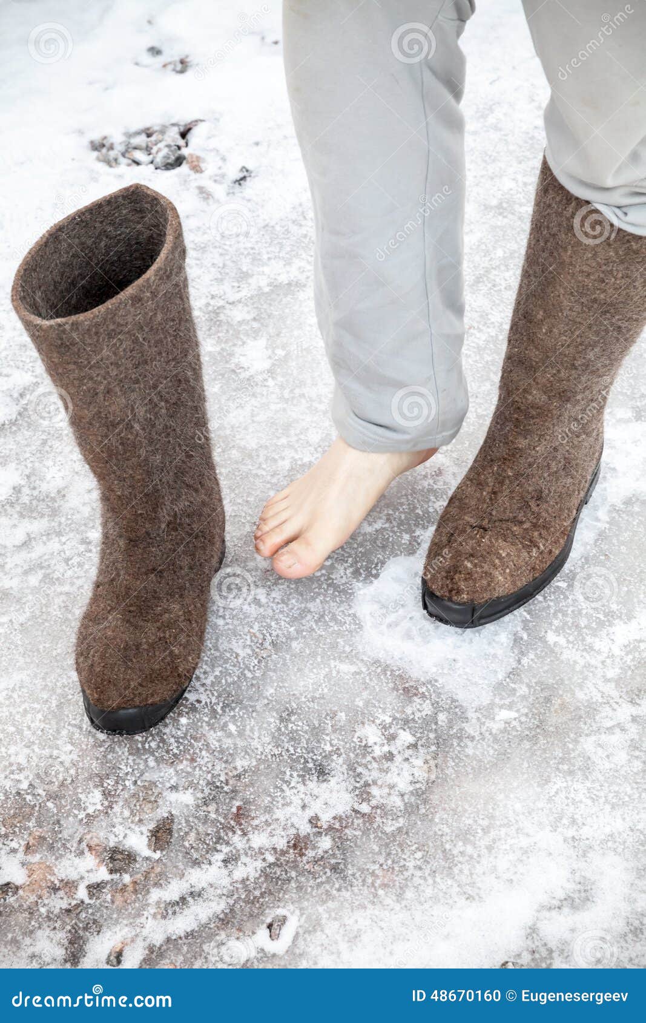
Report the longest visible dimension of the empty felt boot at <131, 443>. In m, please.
Around 0.361 m, longest side.

